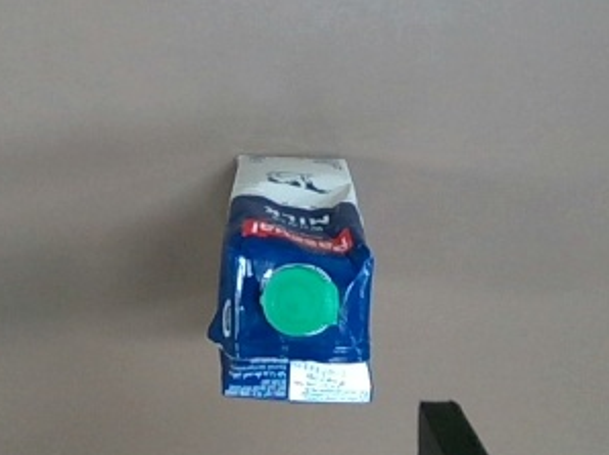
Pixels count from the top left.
Depth comparison of the spot at pixel (399, 123) and the spot at pixel (307, 376): the farther is the spot at pixel (399, 123).
The depth of the spot at pixel (413, 129) is 551 mm.
The depth of the spot at pixel (573, 180) is 566 mm.
The spot at pixel (189, 260) is at a depth of 566 mm.
